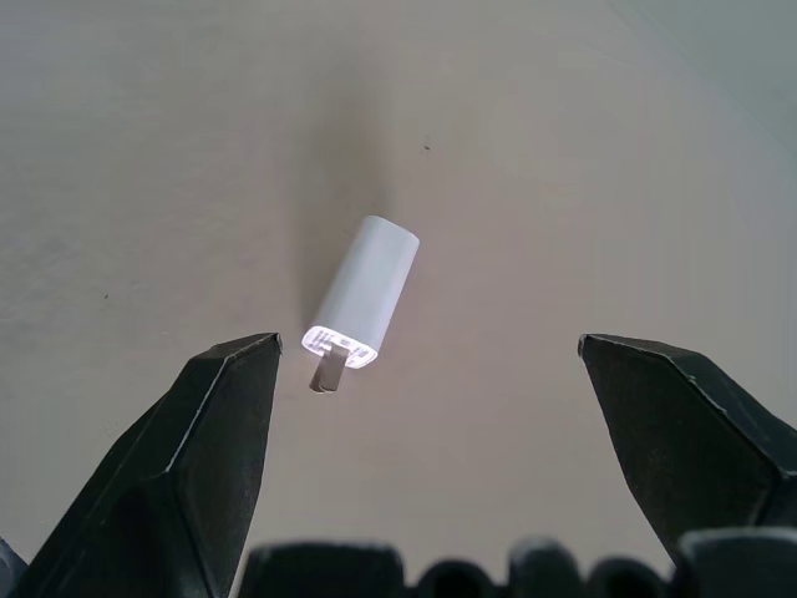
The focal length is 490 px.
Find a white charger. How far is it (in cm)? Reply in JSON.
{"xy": [346, 330], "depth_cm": 16.9}
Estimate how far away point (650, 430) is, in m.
0.08
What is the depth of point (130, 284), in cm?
17.7
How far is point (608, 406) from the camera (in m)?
0.09
